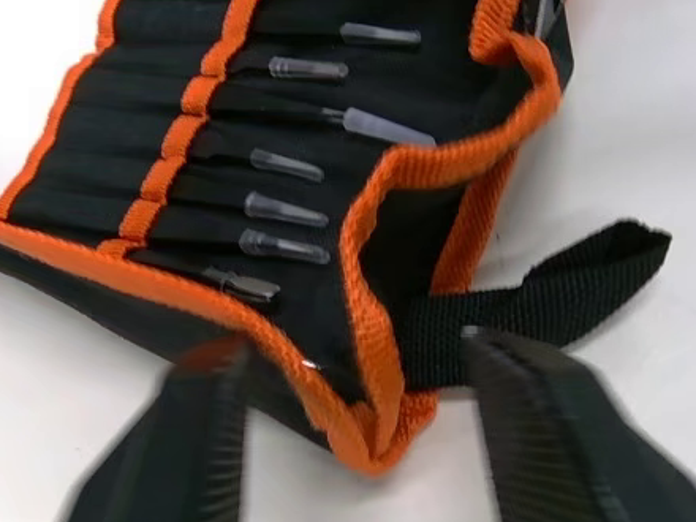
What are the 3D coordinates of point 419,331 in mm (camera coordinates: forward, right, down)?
(123, 14, 14)

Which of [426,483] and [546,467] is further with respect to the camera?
[426,483]

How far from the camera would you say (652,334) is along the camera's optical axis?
124 mm

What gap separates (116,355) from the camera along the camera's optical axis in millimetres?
158

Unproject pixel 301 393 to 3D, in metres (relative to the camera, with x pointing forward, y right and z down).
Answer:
(0.101, -0.008, 0.022)

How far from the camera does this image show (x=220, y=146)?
0.564ft

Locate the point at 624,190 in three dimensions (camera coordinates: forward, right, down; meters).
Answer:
(0.141, 0.060, -0.015)

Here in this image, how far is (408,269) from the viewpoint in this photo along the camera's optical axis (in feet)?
0.426

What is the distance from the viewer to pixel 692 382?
0.118m

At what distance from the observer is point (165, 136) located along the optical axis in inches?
7.15

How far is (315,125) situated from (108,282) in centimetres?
7.2

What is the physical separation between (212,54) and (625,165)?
120 mm

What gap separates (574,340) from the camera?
121 mm

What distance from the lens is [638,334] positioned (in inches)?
4.90

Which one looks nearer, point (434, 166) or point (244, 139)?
point (434, 166)

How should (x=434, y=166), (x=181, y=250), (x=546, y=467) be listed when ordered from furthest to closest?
1. (x=181, y=250)
2. (x=434, y=166)
3. (x=546, y=467)

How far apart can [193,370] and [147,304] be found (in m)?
0.051

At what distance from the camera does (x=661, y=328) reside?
12.4cm

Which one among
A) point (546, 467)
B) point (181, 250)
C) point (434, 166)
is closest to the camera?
point (546, 467)

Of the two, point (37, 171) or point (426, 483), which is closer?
point (426, 483)

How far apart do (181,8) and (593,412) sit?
0.615 ft

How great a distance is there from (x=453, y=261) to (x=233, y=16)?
0.358 feet

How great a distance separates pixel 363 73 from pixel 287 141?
0.028 m
